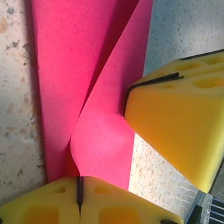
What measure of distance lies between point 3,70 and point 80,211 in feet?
0.139

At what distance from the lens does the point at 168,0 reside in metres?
0.157

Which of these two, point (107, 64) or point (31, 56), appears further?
point (107, 64)

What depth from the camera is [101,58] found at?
0.094 metres

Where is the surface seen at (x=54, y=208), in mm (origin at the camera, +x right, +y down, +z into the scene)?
(-16, 27, 69)

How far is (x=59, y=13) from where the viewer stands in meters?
0.071

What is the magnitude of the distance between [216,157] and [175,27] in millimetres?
119

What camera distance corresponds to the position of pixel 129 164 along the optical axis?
0.135 m

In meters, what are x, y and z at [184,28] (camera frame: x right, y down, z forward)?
(0.055, -0.065, 0.199)

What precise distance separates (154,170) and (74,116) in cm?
12.8

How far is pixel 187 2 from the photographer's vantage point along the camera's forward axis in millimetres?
193

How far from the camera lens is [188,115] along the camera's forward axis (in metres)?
0.087

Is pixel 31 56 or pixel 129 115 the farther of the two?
pixel 129 115

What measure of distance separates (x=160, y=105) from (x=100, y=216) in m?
0.044

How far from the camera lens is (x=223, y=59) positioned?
0.116 m

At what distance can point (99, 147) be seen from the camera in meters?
0.106

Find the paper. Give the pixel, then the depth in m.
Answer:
[65,59], 0.077 m

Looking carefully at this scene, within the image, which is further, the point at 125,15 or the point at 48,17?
the point at 125,15
